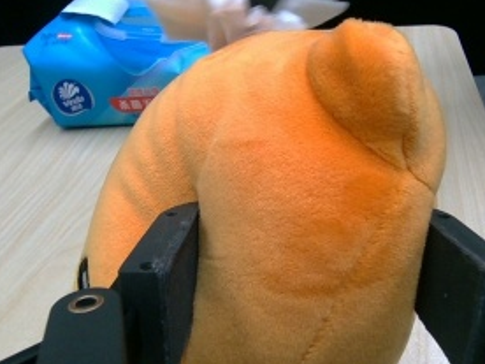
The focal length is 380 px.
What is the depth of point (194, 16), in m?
0.13
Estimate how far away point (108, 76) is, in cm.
28.2
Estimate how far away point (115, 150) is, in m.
0.29
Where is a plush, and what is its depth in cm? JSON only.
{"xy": [290, 136], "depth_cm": 7.8}
